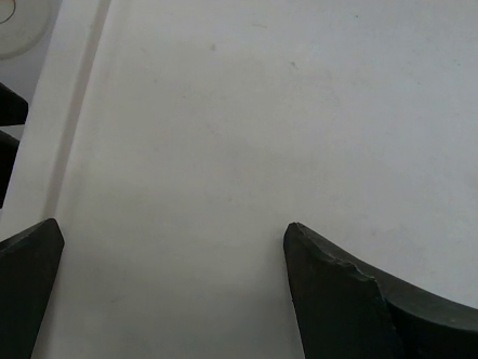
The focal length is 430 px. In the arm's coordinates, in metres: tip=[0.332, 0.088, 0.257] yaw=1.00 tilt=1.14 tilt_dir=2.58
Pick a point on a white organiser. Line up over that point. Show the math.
White organiser: at (244, 83)
Going straight down, the gripper lands at: (170, 232)
Offset right in the image: about 0.027 m
Offset up in the image: about 0.056 m
Image right, in the arm's axes = (cos(yaw), sin(yaw)) = (cos(1.00), sin(1.00)) = (0.540, 0.841)
Image up, in the arm's axes = (-sin(yaw), cos(yaw)) = (-0.841, 0.540)
Move = offset right * image right + offset up * image up = 0.027 * (0.540, 0.841) + 0.056 * (-0.841, 0.540) = (-0.033, 0.053) m
Goal = tip + move = (0.332, 0.088) + (-0.033, 0.053) = (0.299, 0.141) m
Length of the move = sqrt((-0.033)^2 + 0.053^2) = 0.062 m
Lined up to begin with (within 0.02 m)? 0.062 >= 0.02, so no
